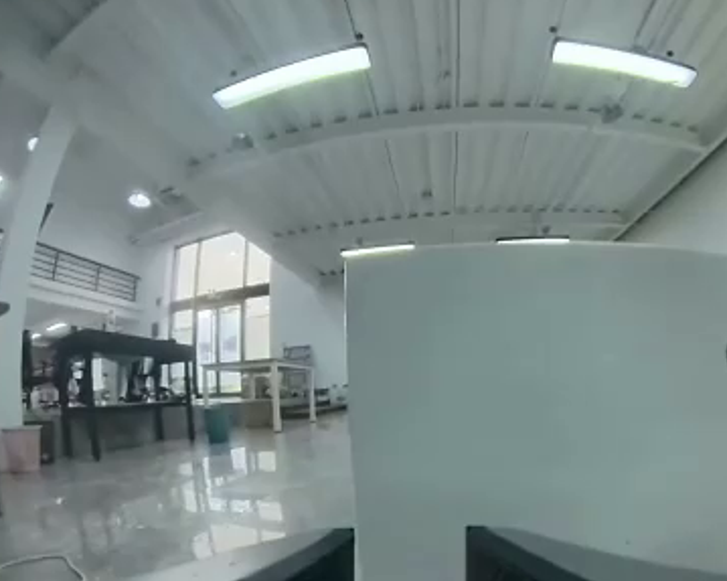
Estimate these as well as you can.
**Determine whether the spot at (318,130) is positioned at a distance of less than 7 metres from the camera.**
Yes.

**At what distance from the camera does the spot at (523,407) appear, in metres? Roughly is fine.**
0.3

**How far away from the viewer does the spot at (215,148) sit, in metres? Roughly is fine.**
3.3

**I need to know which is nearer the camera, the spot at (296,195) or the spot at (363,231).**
spot at (296,195)

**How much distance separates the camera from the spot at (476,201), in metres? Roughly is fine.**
4.4

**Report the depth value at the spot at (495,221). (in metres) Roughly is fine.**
4.6

